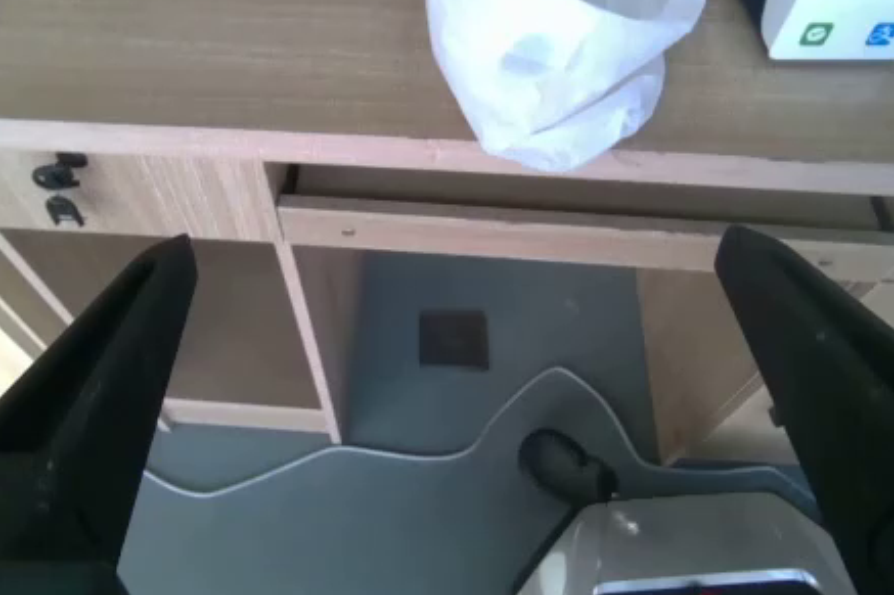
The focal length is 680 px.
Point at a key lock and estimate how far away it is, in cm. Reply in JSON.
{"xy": [52, 176], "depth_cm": 49.5}
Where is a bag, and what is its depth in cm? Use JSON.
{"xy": [539, 66], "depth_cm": 36.7}
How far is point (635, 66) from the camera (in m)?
0.412
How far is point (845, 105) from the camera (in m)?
0.465
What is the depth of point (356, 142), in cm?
45.4
